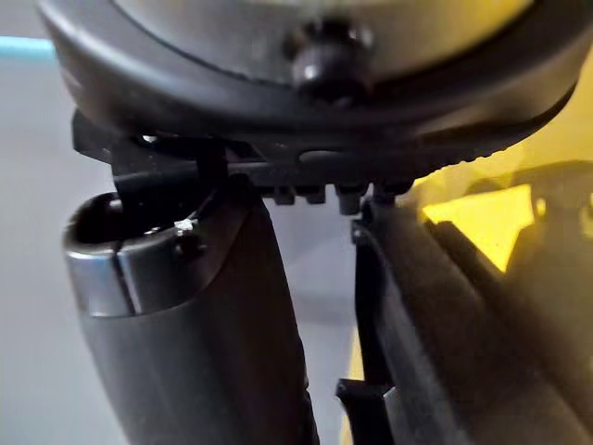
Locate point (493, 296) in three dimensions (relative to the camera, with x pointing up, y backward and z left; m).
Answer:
(-0.022, -0.090, -0.061)

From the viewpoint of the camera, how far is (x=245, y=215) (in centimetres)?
7.2

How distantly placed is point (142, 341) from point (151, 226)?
26mm

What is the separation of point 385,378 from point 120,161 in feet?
0.39

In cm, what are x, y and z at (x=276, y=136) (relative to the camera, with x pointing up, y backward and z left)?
(1.8, -5.7, 0.5)

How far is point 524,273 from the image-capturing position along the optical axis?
0.09 meters

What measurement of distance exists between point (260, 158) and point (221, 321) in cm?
4.2

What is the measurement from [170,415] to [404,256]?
8.6cm

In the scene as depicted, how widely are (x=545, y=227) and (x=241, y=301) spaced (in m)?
0.10

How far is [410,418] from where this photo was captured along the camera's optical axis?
0.08 m

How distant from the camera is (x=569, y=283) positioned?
0.08 meters

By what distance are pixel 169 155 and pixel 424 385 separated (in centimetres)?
8.5

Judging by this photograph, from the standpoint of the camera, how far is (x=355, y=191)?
0.345 feet

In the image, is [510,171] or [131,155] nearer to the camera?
[131,155]

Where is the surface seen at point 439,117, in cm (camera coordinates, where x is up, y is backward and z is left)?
(2.2, -5.5, -2.7)

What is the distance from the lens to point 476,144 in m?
0.07

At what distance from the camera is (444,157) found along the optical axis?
0.237 ft

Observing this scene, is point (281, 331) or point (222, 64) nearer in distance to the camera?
point (222, 64)

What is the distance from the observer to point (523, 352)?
0.07m

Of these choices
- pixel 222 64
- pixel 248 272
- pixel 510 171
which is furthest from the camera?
pixel 510 171

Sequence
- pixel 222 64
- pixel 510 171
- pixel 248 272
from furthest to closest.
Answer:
pixel 510 171 → pixel 248 272 → pixel 222 64

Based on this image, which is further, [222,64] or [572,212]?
[572,212]

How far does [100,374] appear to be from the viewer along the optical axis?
6.3 centimetres
